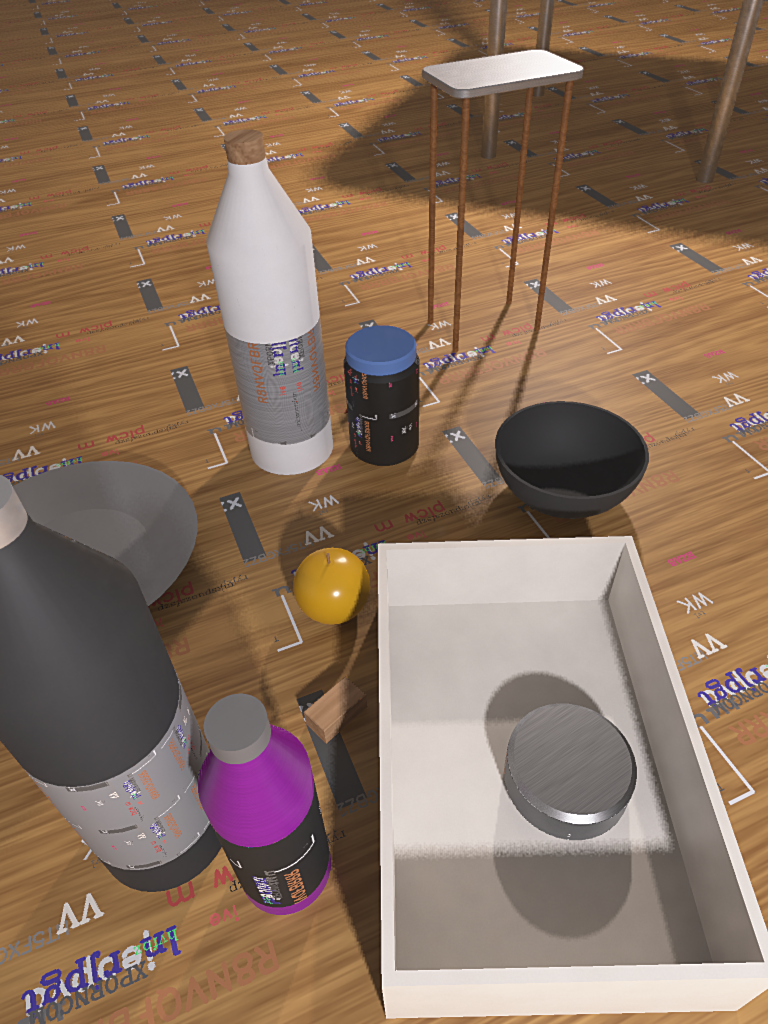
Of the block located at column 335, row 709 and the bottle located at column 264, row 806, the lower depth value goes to the bottle.
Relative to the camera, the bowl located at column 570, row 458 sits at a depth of 74 cm.
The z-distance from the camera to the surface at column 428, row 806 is 50 cm.
